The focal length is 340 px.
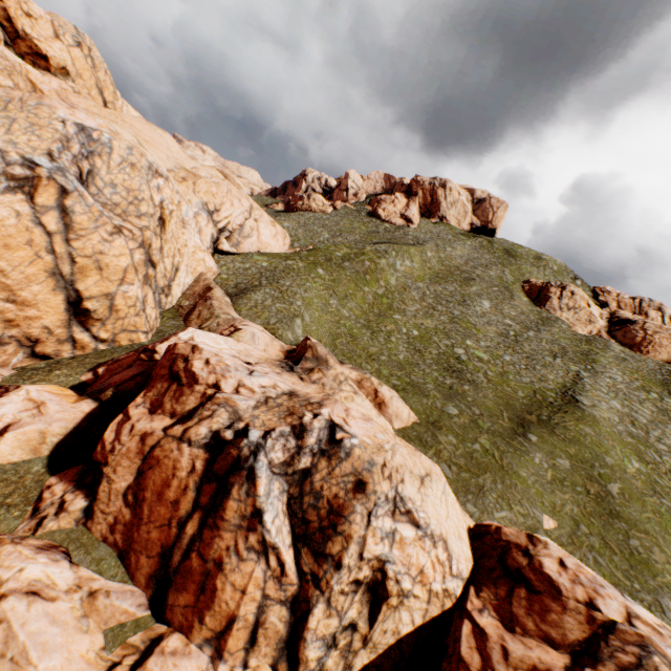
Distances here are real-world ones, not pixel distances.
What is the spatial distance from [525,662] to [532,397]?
27872mm

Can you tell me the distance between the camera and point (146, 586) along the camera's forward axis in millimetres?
12031

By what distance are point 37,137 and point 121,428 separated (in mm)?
17413

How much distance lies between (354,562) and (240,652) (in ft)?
14.4

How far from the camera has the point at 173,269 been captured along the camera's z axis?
1233 inches

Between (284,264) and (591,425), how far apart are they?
3609 centimetres

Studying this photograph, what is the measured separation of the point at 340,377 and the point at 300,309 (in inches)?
482

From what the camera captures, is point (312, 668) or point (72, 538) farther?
point (72, 538)

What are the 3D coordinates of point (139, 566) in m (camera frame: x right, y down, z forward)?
(-7.22, 8.54, 12.39)

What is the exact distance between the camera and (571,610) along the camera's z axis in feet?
38.0

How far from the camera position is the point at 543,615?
38.4ft

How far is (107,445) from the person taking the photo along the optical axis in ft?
48.0

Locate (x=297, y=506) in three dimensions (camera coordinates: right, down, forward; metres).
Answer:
(-1.49, 6.66, 13.03)

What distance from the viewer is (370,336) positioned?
3869 cm

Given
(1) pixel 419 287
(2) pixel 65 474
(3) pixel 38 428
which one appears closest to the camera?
(2) pixel 65 474

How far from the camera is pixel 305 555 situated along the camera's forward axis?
11836 millimetres

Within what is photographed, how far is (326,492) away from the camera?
13.0 metres

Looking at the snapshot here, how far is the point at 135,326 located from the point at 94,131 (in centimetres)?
1309

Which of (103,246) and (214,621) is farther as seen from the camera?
(103,246)

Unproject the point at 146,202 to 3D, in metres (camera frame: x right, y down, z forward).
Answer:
(-13.85, -9.70, 24.55)

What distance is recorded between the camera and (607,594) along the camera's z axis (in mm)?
12047

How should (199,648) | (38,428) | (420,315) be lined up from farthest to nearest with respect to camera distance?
1. (420,315)
2. (38,428)
3. (199,648)

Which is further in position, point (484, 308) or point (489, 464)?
point (484, 308)
